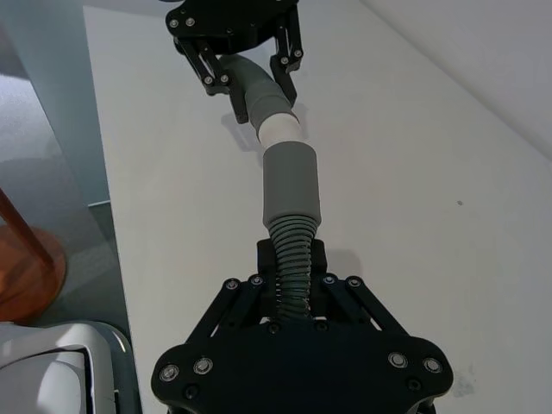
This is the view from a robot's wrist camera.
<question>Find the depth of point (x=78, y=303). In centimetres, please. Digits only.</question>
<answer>77.3</answer>
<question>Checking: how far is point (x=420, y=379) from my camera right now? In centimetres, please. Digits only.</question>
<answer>9.7</answer>
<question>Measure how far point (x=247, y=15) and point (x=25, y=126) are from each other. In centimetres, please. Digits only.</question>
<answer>121.6</answer>
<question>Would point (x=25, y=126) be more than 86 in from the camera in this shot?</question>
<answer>no</answer>
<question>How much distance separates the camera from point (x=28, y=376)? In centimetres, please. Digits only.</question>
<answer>45.4</answer>
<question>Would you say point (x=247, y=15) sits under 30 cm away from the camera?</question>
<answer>yes</answer>
